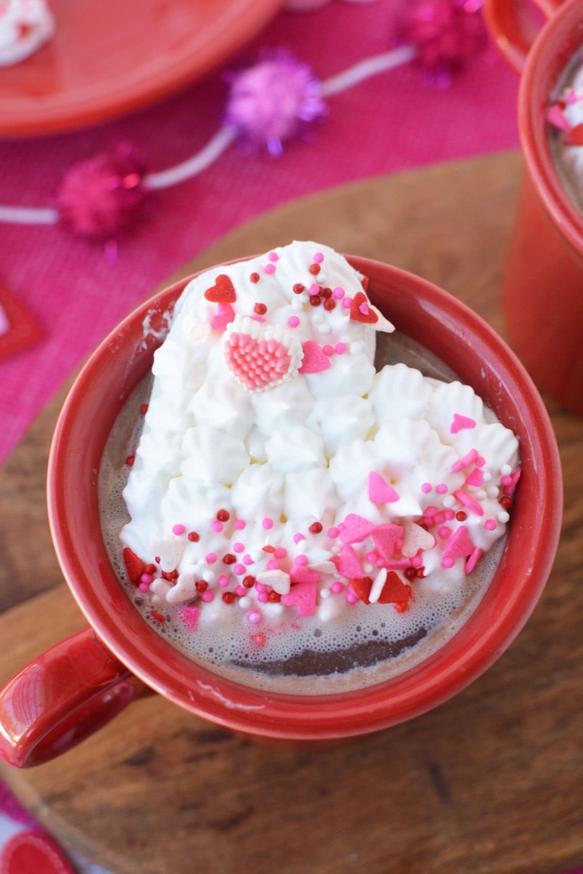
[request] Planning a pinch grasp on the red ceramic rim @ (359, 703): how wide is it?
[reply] 80 millimeters
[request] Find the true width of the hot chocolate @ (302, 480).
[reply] 71 millimeters
